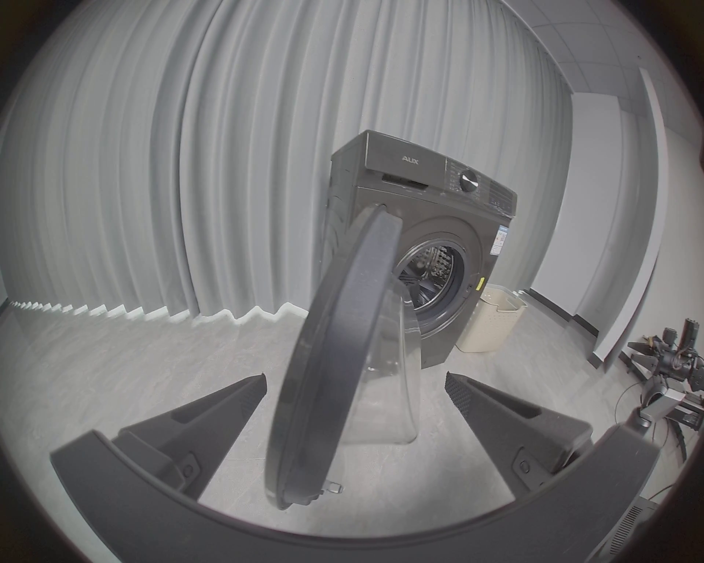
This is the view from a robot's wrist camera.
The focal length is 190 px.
What is the depth value of the spot at pixel [466, 175]? Give it in mm. Answer in JSON. -> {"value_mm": 407}
What's the range from the camera to the spot at pixel [404, 201]? Give it in mm. Answer in JSON. -> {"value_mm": 415}
In terms of distance from the camera, by what margin does the spot at pixel [416, 228] exceed the spot at pixel [299, 374]? Give it in mm. Answer in JSON. -> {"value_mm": 373}
The spot at pixel [278, 269] is how far from the camera? Give it in mm. Answer in JSON. -> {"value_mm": 954}
How far back from the lens is the spot at pixel [487, 227]? Give it in mm. Answer in JSON. -> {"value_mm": 518}
